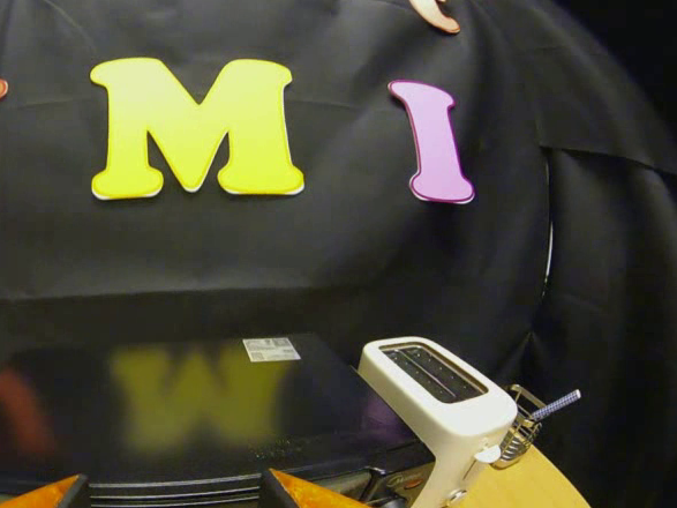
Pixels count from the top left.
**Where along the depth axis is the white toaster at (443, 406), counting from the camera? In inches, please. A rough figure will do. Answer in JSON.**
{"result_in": 12}

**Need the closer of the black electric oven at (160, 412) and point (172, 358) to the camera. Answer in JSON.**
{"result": "black electric oven at (160, 412)"}

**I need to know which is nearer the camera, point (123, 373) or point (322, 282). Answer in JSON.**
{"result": "point (123, 373)"}

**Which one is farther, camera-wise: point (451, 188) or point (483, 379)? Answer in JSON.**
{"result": "point (451, 188)"}

